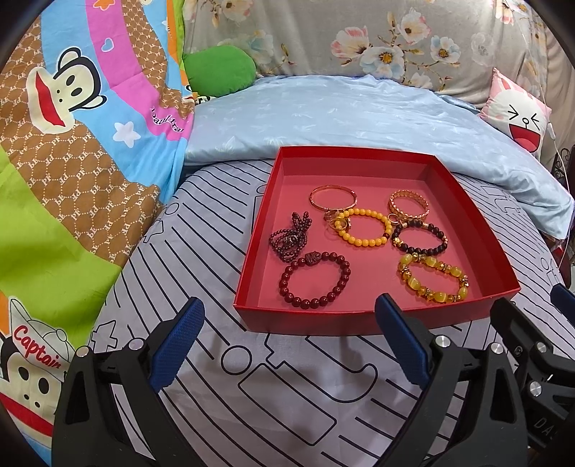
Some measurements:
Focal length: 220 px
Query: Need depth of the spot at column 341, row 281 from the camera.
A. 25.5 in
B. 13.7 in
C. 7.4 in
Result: C
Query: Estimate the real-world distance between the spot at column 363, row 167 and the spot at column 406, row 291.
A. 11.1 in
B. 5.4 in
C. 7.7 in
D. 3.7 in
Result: C
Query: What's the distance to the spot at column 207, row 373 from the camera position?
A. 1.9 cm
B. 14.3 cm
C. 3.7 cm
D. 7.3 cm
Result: B
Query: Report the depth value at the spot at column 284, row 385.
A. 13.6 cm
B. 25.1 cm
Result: A
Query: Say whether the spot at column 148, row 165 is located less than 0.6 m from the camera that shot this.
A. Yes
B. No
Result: A
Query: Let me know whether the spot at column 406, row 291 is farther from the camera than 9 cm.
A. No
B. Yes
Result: B
